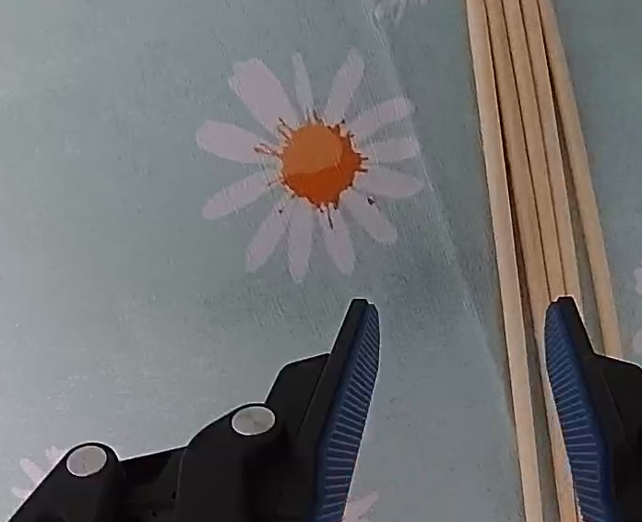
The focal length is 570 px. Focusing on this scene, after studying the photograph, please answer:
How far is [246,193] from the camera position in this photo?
137 millimetres

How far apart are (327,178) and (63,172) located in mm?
68

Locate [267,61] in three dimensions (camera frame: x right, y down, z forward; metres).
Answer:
(-0.015, -0.048, 0.134)

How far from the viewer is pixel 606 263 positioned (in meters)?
0.15

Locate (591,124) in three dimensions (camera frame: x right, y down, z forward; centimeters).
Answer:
(7.5, -3.7, 14.3)

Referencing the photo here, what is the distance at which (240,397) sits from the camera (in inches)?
5.58

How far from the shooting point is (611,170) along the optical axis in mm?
145

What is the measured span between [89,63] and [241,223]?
56 mm

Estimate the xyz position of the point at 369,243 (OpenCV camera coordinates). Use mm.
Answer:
(12, -4, 141)

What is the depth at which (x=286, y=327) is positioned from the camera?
141 mm

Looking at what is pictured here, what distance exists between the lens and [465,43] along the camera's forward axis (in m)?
0.14

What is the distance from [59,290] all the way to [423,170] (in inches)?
3.88

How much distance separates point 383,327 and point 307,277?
23 mm

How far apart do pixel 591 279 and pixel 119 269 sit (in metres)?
0.13

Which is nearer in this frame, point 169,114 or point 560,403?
point 560,403

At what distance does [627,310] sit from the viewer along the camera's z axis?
0.15 meters

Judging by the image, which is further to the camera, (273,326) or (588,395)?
(273,326)

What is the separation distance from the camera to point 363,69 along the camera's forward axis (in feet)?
0.45

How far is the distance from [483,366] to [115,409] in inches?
3.85

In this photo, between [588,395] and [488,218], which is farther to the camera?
[488,218]

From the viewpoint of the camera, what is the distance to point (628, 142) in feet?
0.47
